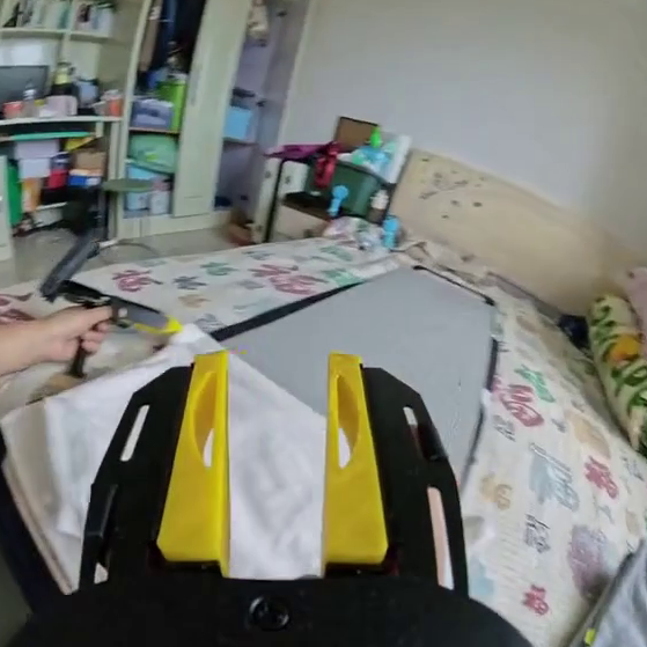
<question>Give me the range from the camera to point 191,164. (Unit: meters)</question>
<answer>3.01</answer>
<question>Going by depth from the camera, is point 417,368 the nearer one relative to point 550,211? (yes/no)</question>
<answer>yes</answer>
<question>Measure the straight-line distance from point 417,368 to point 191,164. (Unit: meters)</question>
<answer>3.19</answer>
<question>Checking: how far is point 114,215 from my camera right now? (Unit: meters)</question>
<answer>2.57</answer>
